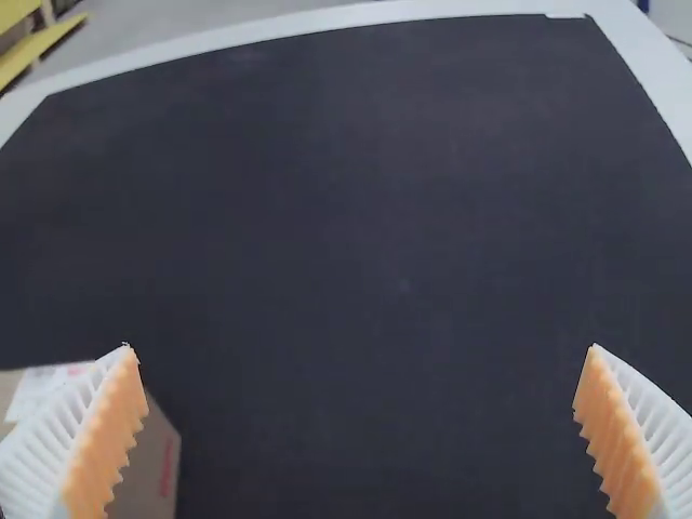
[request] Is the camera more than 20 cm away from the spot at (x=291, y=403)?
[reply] Yes
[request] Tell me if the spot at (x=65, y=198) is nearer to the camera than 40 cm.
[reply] No
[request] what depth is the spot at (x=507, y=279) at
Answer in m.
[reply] Somewhere near 0.438 m.
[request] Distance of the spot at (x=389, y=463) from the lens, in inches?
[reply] That's 13.4 in.
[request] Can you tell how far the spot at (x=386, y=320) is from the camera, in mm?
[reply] Depth: 430 mm.
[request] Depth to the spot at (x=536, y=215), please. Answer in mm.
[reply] The spot at (x=536, y=215) sits about 486 mm away.
